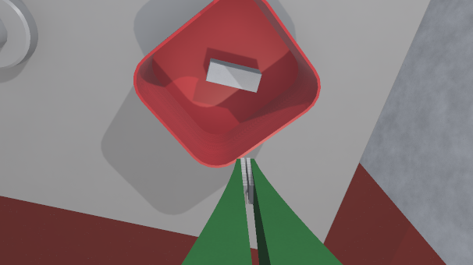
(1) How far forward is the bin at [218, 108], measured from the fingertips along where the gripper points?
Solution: 225 millimetres
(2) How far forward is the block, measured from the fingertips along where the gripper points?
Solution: 200 millimetres
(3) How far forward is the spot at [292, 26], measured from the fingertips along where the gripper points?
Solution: 232 millimetres
